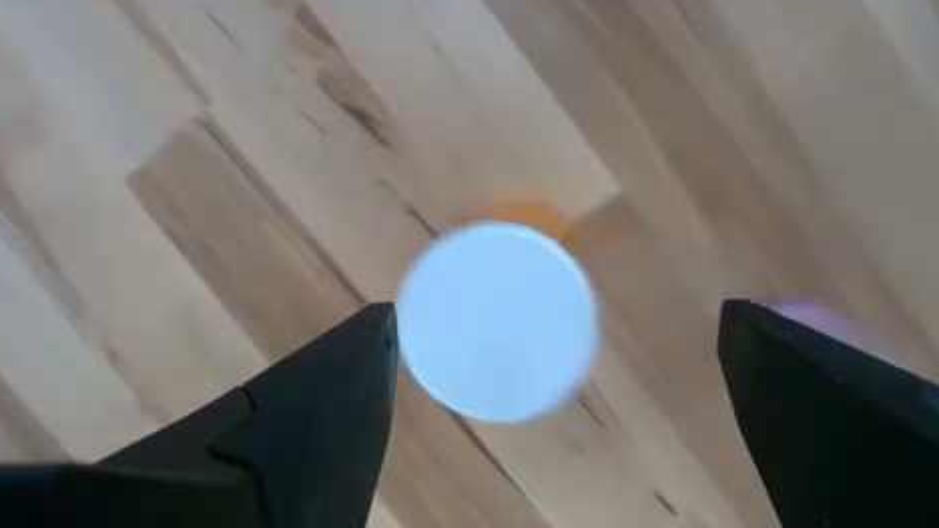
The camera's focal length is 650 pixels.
- Is the white cap @ (496, 308) leftward or rightward of the gripper? Reply in plain English.
- To bring the tool in line with the white cap @ (496, 308), nudge it left.
- How far must the end effector move forward until its tips are level with the white cap @ (496, 308), in centimetres? Reply in plain English.
- Measured along the approach axis, the fingertips are short of the white cap @ (496, 308) by 2.1 cm.
